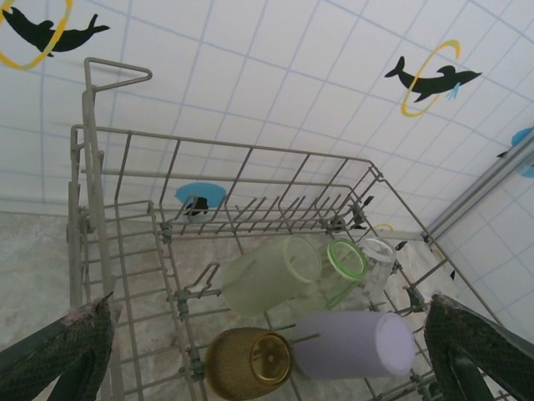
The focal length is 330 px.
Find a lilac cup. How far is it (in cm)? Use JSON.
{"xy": [355, 344], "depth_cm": 34.1}
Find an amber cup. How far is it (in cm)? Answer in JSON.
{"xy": [249, 363], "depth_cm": 29.8}
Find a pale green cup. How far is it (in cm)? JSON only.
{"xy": [271, 274], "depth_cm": 36.2}
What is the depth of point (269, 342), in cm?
31.7
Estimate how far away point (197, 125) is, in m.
0.467
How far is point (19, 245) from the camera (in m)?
0.407
